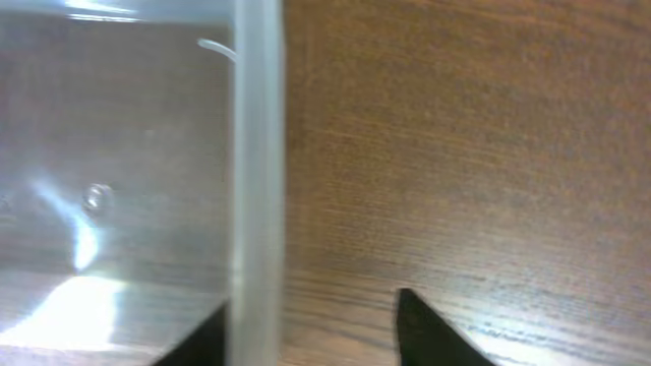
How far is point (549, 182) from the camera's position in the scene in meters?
0.152

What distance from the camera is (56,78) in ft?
0.491

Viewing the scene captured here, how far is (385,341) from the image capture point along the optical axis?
0.541ft

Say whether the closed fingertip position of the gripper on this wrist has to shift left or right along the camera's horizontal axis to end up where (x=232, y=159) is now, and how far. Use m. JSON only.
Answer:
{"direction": "left", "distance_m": 0.041}

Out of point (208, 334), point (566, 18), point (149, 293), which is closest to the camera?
point (208, 334)

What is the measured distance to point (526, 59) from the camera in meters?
0.145

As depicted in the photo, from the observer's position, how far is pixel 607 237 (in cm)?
15.5

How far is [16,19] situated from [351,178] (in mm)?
166

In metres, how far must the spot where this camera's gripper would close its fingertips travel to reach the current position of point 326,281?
0.068

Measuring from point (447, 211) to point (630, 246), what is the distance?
8.9 cm

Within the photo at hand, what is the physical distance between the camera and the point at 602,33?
14.3cm

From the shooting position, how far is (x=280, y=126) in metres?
0.151

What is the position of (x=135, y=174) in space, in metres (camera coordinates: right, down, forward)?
(-0.089, -0.004, 0.156)

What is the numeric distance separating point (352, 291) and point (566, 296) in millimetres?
104

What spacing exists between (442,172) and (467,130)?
22mm

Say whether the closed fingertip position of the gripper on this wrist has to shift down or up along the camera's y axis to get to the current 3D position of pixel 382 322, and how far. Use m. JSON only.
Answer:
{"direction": "down", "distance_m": 0.035}

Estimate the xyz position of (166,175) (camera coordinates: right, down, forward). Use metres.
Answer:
(-0.074, -0.003, 0.155)

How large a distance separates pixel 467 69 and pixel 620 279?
0.125 m

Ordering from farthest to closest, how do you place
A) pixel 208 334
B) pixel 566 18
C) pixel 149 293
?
pixel 149 293 → pixel 566 18 → pixel 208 334

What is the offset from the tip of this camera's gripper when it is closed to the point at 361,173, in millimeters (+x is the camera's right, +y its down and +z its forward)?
(18, -39, 59)

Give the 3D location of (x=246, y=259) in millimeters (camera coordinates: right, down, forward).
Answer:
(-37, 38, 159)

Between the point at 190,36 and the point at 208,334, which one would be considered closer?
the point at 208,334

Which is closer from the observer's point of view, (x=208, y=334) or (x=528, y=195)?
(x=208, y=334)

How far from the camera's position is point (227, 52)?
14.7 centimetres

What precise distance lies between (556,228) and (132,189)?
0.203 m

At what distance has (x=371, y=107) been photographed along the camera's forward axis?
15.0 cm

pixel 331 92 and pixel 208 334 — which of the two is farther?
pixel 331 92
